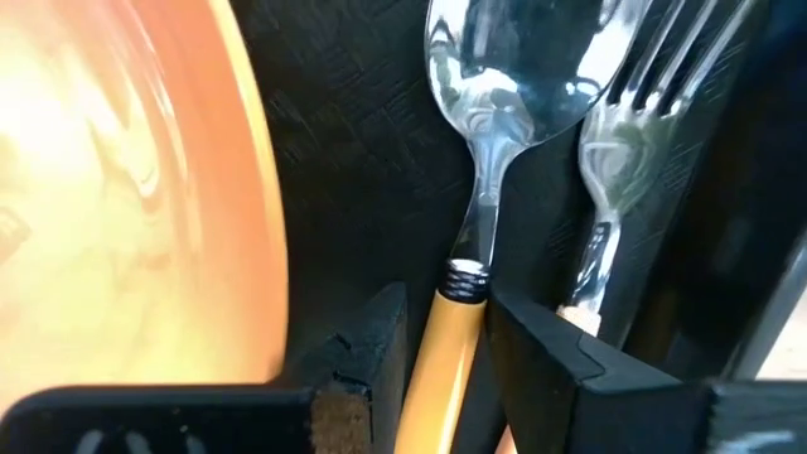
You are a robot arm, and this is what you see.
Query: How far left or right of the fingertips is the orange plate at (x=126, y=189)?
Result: 7.7 cm to the left
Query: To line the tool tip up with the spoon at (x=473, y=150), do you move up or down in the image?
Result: up
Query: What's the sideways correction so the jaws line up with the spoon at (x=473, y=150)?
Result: 0.4 cm to the right
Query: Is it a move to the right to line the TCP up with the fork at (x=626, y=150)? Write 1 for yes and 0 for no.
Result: 1
